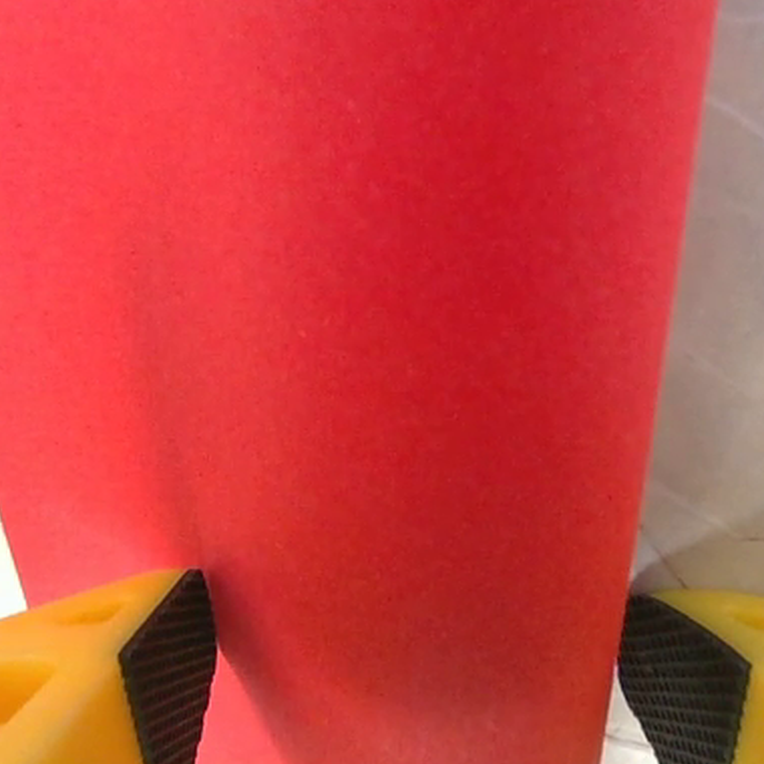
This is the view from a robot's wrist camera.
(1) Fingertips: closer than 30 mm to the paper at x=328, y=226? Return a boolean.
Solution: false
